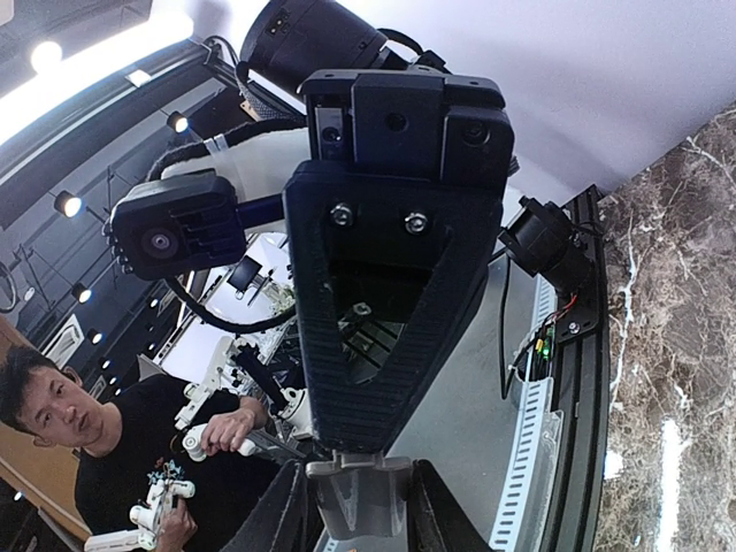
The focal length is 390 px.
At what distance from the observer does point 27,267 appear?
2.617m

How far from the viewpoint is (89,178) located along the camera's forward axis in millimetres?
2796

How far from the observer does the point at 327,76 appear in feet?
0.377

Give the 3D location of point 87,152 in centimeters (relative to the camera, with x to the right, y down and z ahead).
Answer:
(-221.6, -102.6, 261.5)

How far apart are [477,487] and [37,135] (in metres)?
0.742

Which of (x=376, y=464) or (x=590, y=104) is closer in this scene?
(x=376, y=464)

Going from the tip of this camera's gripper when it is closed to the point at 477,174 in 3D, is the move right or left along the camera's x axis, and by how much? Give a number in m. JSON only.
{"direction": "right", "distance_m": 0.035}

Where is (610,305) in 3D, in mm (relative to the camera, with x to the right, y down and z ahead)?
(310, 35, 415)

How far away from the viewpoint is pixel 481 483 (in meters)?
0.417

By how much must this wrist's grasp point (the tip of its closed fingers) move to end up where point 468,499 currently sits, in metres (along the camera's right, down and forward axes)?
(0.135, 0.218, 0.320)

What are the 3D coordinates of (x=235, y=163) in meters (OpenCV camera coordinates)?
(-0.050, -0.046, 0.151)

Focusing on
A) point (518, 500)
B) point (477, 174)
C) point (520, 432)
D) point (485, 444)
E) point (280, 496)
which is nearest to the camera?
point (280, 496)

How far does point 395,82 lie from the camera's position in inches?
4.18

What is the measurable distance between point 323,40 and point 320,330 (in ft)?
0.475

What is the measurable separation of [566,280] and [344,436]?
0.475 meters

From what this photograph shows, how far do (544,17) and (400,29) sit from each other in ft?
0.744

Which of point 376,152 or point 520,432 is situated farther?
point 520,432

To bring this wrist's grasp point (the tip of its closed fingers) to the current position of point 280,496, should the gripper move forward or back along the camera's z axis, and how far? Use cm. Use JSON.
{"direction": "back", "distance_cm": 2.0}

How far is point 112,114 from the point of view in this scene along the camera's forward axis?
0.512 m

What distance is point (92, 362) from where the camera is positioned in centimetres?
347.2

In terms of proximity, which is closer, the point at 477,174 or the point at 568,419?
the point at 477,174

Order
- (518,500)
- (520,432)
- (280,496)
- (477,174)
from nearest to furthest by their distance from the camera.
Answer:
(280,496) → (477,174) → (518,500) → (520,432)

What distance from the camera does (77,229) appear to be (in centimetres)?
308.8

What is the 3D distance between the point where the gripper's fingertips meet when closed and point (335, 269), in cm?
6.5

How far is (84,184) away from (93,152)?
0.294 meters

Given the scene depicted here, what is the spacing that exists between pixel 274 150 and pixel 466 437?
48.3 centimetres

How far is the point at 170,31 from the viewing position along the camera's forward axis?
1.836 feet
